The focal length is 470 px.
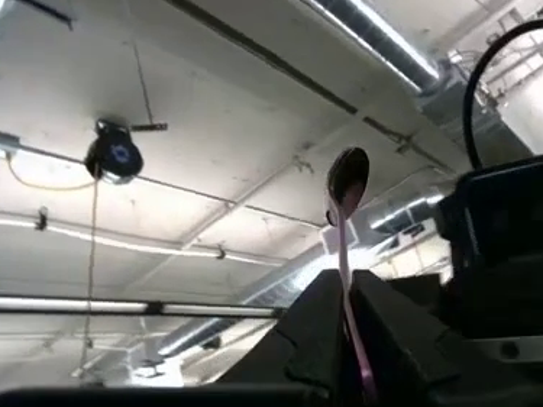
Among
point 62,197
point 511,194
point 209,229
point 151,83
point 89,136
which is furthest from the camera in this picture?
point 209,229

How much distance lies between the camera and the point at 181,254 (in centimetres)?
372.1

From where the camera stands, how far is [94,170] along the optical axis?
8.159 ft

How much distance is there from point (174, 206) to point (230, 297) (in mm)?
1422

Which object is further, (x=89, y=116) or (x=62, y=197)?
(x=62, y=197)

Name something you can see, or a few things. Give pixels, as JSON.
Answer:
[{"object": "spoon", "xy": [346, 196]}]

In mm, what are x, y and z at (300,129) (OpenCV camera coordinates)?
(177, -443, 2818)

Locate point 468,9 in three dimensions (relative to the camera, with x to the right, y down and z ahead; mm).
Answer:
(962, -949, 2225)

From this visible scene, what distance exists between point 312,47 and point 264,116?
51.8cm

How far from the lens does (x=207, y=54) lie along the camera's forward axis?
7.250 feet

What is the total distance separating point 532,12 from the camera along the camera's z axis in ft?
7.555

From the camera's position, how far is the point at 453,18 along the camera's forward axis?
2258mm

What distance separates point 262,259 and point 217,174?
1.313 metres

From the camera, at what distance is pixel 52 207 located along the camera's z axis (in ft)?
9.703

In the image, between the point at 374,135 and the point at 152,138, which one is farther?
the point at 374,135

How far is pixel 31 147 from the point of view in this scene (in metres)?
2.487

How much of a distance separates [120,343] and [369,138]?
3.004 m

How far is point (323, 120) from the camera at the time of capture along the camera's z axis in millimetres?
2797
